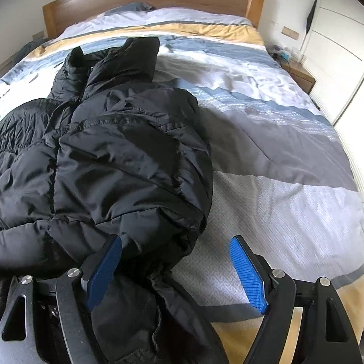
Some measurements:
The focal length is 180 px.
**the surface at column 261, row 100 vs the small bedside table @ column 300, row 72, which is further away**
The small bedside table @ column 300, row 72 is farther.

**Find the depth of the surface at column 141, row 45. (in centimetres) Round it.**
I'd estimate 31 centimetres.

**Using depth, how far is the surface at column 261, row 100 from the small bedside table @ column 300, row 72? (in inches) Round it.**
Straight line: 42 inches.

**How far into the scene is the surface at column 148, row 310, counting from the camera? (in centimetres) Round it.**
Somewhere near 12 centimetres.

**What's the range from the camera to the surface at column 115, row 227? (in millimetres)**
Depth: 133 millimetres.

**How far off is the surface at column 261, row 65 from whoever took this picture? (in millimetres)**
555 millimetres from the camera.

